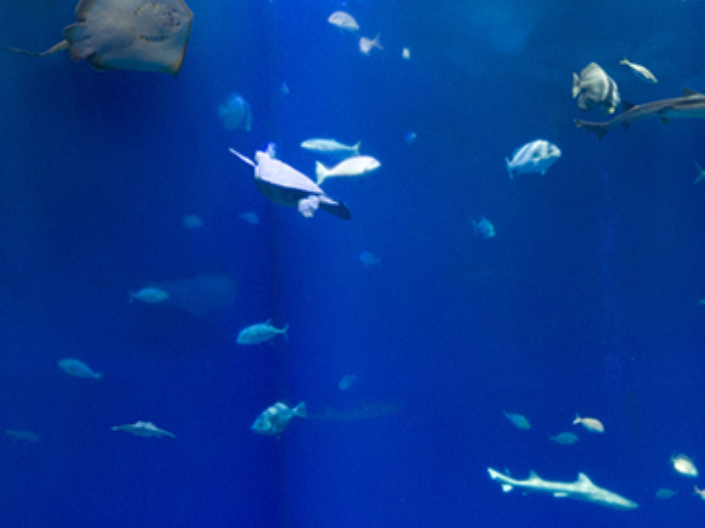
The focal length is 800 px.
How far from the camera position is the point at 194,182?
34.6ft

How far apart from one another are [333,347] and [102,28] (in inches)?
318

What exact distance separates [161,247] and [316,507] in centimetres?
457

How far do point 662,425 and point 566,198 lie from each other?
369 centimetres

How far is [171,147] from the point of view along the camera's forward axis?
10.5 m

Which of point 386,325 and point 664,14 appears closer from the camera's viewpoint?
point 664,14

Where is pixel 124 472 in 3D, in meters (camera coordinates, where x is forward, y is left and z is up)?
(11.40, 2.75, -2.62)

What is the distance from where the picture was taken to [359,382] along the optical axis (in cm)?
1232

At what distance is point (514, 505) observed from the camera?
12934mm

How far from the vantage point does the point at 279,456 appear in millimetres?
11989

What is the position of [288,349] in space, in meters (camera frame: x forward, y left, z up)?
(11.74, 0.78, -1.15)

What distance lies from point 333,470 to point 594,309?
457 centimetres

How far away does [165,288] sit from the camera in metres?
10.8

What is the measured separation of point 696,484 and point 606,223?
4.14 metres

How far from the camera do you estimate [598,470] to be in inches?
473

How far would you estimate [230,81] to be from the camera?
1037cm

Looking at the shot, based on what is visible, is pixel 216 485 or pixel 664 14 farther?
pixel 216 485

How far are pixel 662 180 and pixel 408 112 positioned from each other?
370 centimetres

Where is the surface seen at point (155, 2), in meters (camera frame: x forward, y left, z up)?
(4.22, 0.94, 1.31)

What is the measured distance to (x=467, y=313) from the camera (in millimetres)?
11910
